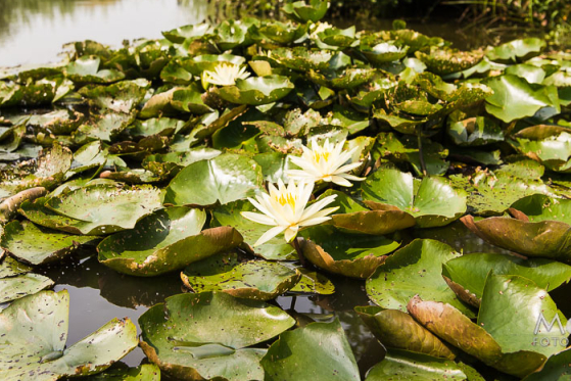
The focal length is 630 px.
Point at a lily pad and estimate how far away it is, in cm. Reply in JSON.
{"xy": [165, 243], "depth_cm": 89.5}
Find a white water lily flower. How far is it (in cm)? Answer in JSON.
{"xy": [288, 209], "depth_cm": 76.4}
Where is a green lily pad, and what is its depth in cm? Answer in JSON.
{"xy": [546, 239], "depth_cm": 78.0}
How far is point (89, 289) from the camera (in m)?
0.865
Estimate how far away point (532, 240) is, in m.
0.789
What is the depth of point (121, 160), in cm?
119.6
